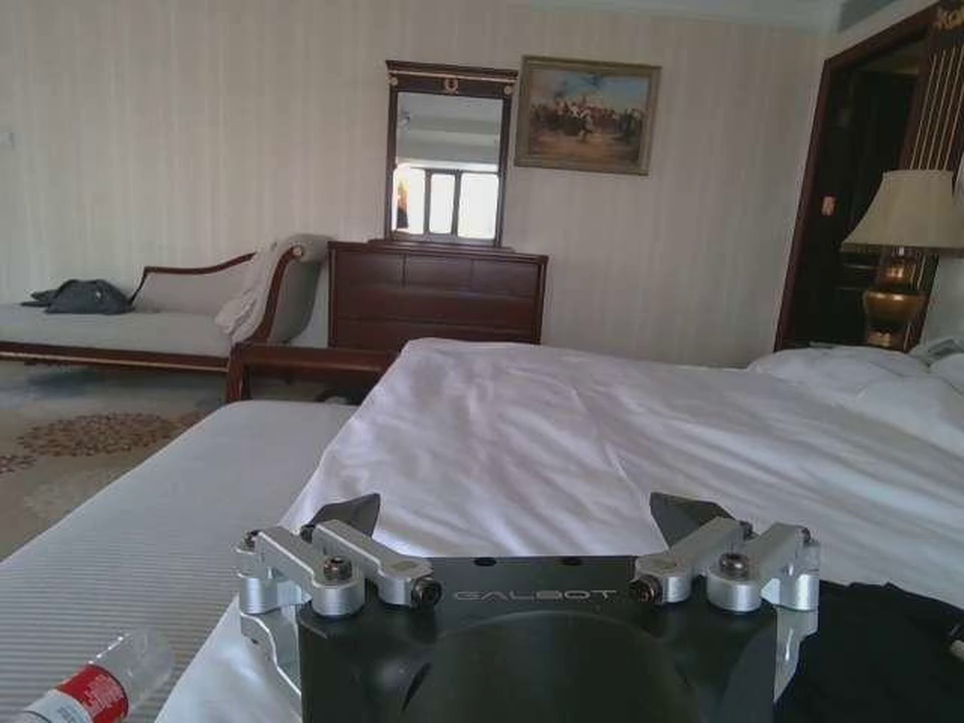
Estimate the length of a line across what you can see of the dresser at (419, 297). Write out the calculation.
Physical size ~ 113.0 cm
Endpoints: (331, 293), (543, 303)
Size in pixels = sqrt((543 - 331)**2 + (303 - 293)**2) = 212 px
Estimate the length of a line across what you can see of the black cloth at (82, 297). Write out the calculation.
Physical size ~ 51.5 cm
Endpoints: (32, 297), (125, 297)
Size in pixels = 125 - 32 = 93 px
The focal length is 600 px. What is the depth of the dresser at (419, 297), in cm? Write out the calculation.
Distance = focal length * physical size / size in pixels = 600 * 113.0 / 212 = 319.8 cm
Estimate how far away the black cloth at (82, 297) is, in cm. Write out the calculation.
Distance = focal length * physical size / size in pixels = 600 * 51.5 / 93 = 332.3 cm
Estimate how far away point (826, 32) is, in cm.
337.5
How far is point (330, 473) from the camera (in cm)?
78.7
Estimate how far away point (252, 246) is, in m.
3.533
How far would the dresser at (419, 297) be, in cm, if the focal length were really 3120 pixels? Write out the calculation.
Distance = focal length * physical size / size in pixels = 3120 * 113.0 / 212 = 1663.0 cm
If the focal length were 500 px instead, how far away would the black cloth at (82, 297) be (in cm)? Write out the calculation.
Distance = focal length * physical size / size in pixels = 500 * 51.5 / 93 = 276.9 cm
